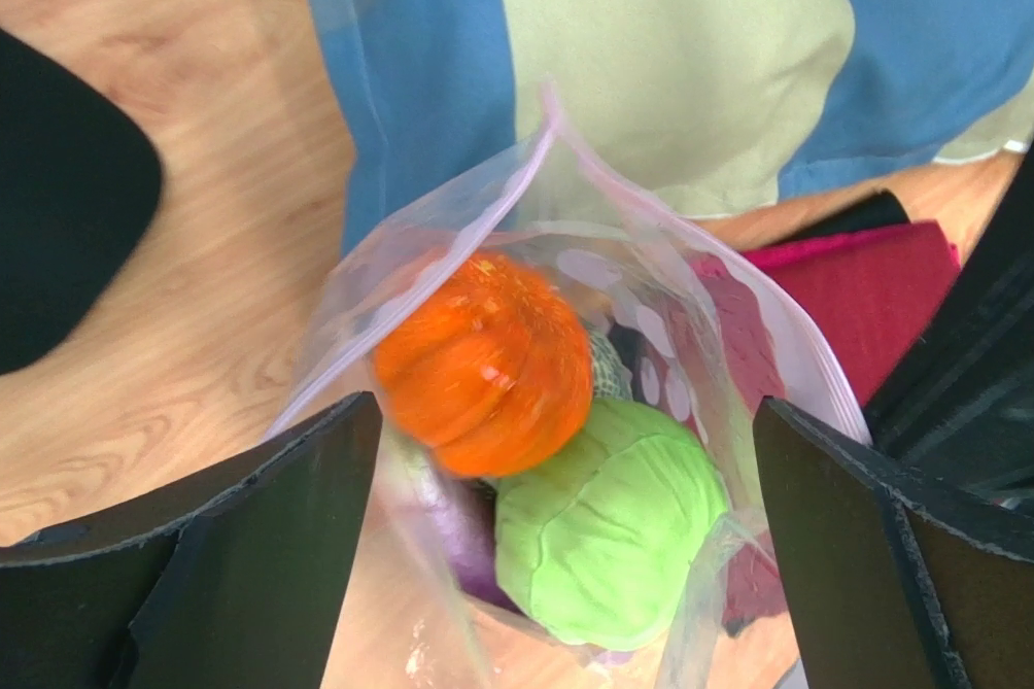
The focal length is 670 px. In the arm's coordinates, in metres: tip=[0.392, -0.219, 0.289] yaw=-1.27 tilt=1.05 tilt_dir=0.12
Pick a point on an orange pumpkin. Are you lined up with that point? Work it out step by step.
Orange pumpkin: pixel (481, 364)
Spot straight below the gripper: (507, 415)
Gap right in the picture ~ -0.010 m
Gap up in the picture ~ 0.016 m
Picture right, in the arm's axes = (cos(yaw), sin(yaw)) = (cos(-1.27), sin(-1.27)) = (0.296, -0.955)
Picture up, in the arm's axes = (-sin(yaw), cos(yaw)) = (0.955, 0.296)
Move = gap right * picture right + gap up * picture up = -0.010 * (0.296, -0.955) + 0.016 * (0.955, 0.296) = (0.012, 0.014) m
Target = tip + move = (0.392, -0.219) + (0.012, 0.014) = (0.404, -0.205) m
Distance to move = sqrt(0.012**2 + 0.014**2) = 0.018 m
Lined up (within 0.02 m)? 0.018 < 0.02, so yes
